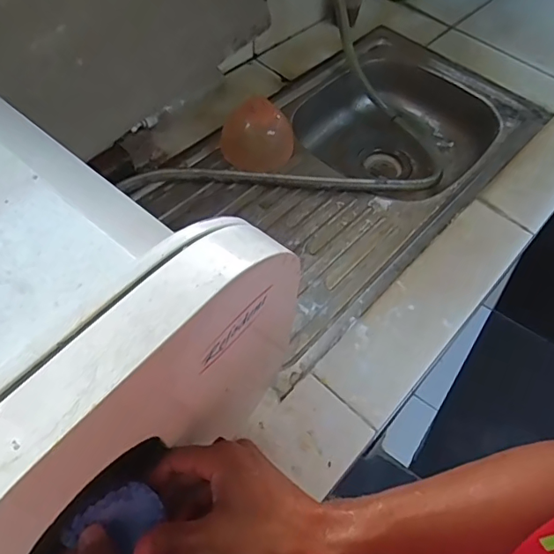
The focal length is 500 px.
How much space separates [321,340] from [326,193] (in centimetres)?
24.9

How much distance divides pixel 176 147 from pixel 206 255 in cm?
60.6

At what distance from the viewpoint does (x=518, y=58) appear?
3.227 ft

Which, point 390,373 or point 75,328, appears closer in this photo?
point 75,328

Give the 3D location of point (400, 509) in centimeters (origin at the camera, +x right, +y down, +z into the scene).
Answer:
(8.8, 16.3, 36.5)

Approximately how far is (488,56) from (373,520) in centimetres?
94.3

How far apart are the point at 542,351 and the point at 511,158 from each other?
91.3 centimetres

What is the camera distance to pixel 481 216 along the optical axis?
753 millimetres

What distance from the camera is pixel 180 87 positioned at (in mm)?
785

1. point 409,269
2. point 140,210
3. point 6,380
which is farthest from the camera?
point 409,269

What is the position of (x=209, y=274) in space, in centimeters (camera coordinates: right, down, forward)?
(-3.8, -0.2, 28.9)

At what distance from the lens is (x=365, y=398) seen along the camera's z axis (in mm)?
615

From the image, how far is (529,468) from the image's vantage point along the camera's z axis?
38.1 cm

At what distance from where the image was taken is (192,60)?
0.772 m

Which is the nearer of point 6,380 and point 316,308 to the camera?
point 6,380

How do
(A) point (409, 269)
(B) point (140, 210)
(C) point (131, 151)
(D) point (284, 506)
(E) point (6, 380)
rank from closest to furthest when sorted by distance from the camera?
(E) point (6, 380)
(D) point (284, 506)
(B) point (140, 210)
(A) point (409, 269)
(C) point (131, 151)

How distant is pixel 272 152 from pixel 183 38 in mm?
218

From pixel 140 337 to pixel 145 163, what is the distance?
23.02 inches

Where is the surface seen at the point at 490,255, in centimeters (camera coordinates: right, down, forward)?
(31.4, -3.2, 72.3)

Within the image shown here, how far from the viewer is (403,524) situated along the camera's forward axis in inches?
14.07

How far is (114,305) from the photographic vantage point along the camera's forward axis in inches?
10.94

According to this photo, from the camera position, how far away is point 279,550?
0.346 m

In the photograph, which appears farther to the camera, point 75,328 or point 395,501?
point 395,501
